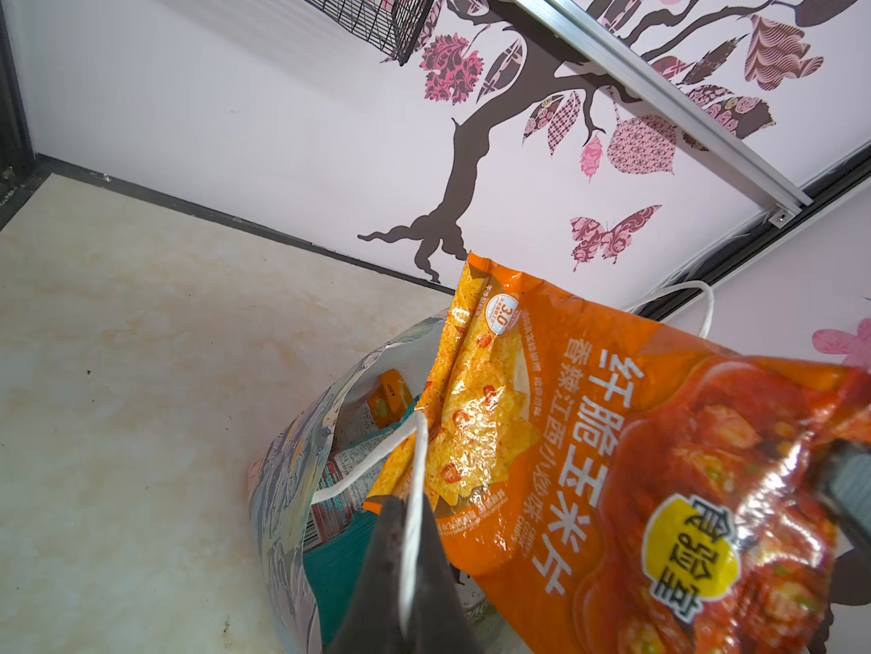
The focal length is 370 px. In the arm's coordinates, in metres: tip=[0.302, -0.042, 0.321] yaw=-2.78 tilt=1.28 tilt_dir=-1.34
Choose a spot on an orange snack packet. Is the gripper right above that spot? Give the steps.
Orange snack packet: pixel (626, 448)
Where the gripper would land: (231, 648)
Gap right in the picture ≈ 0.080 m
Gap up in the picture ≈ 0.028 m
Picture right, in the arm's axes = (cos(yaw), sin(yaw)) = (cos(-2.78), sin(-2.78)) = (-0.935, -0.354)
Picture up, in the arm's axes = (-sin(yaw), cos(yaw)) = (0.354, -0.935)
Move = gap right * picture right + gap up * picture up = 0.080 * (-0.935, -0.354) + 0.028 * (0.354, -0.935) = (-0.065, -0.054) m
Target = tip + move = (0.302, -0.042) + (-0.065, -0.054) = (0.237, -0.096) m
Length of the move = sqrt((-0.065)^2 + (-0.054)^2) = 0.085 m
Lined up (within 0.02 m)? 0.085 >= 0.02, so no
